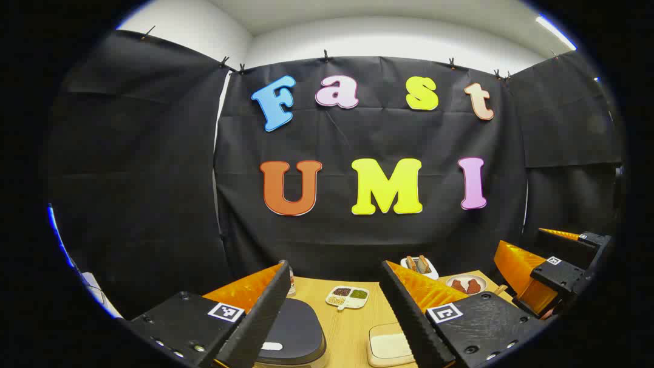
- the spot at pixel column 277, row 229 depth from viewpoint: 94.4 centimeters.
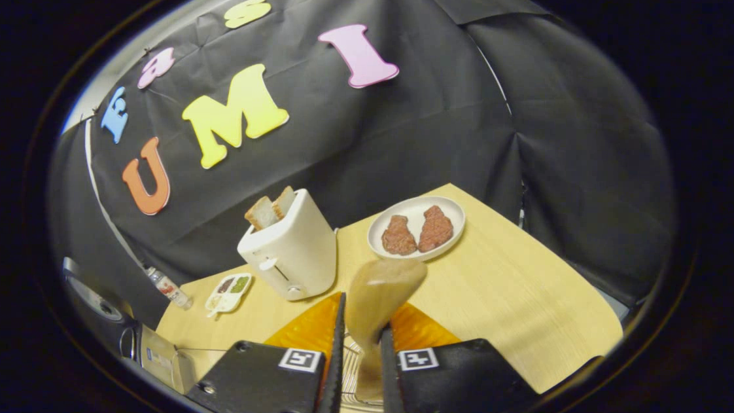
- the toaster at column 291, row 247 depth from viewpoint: 30.2 centimeters.
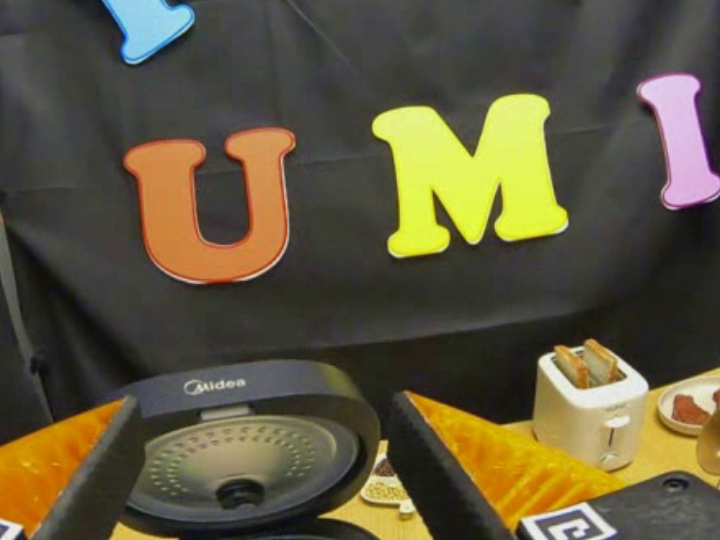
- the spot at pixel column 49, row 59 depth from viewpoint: 82.7 centimeters.
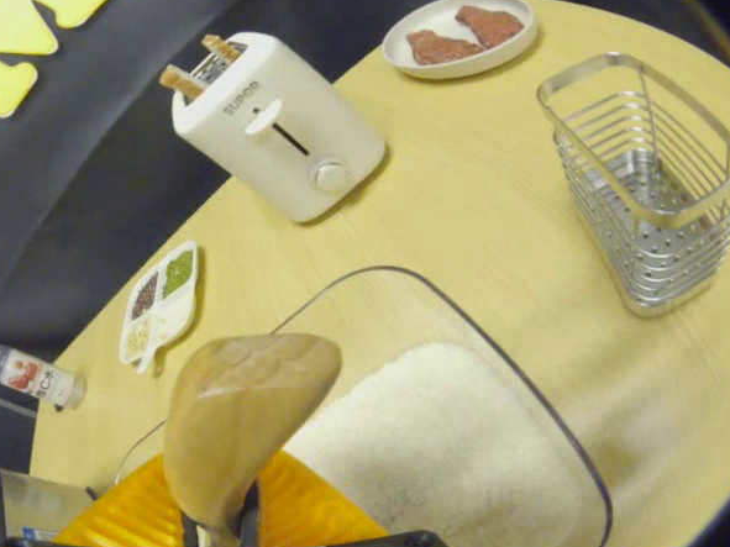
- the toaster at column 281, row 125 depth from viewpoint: 28.1 centimeters.
